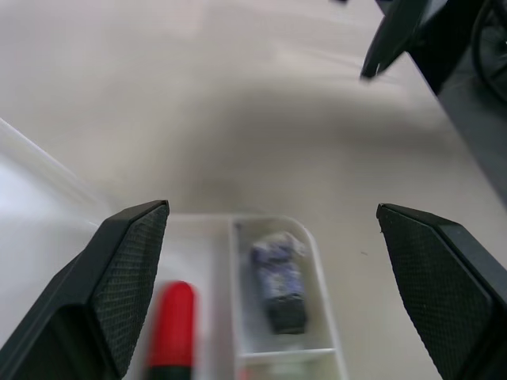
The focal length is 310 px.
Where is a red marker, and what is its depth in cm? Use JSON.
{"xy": [171, 350], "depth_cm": 12.4}
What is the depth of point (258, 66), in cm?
27.7
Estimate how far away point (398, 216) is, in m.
0.090
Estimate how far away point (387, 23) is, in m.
0.108
